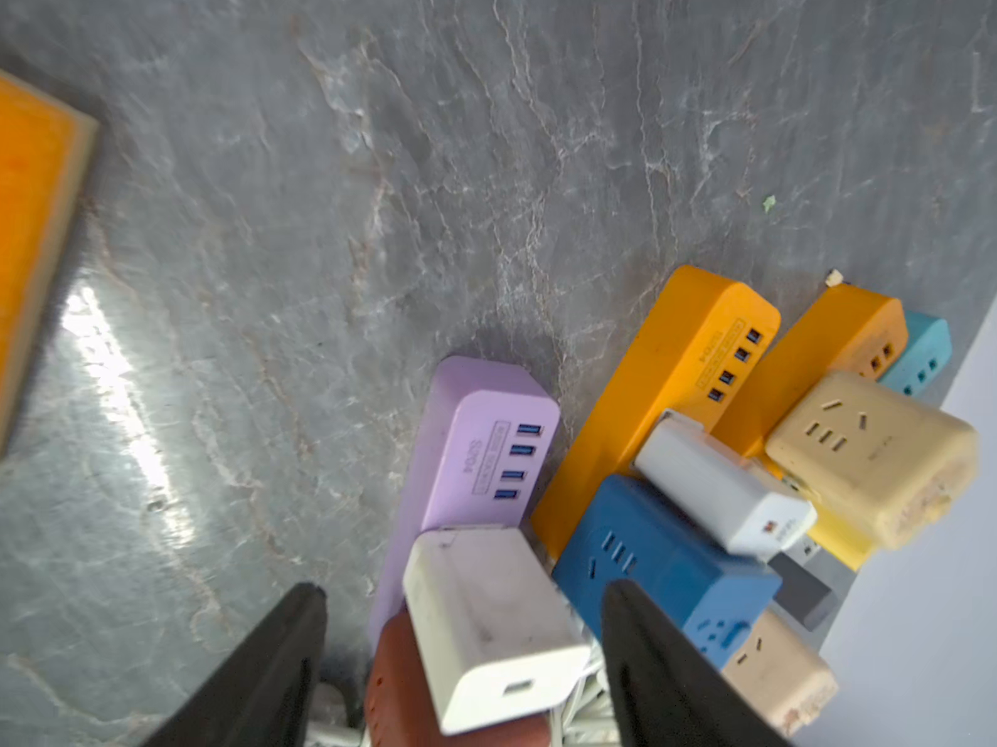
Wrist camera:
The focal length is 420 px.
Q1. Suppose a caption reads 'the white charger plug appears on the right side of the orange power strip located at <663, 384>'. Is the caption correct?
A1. no

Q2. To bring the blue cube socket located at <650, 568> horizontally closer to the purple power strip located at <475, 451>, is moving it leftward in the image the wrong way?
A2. no

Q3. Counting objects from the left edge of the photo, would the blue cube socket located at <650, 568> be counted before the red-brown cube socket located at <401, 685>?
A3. no

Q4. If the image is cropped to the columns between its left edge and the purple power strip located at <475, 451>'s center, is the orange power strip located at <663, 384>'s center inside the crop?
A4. no

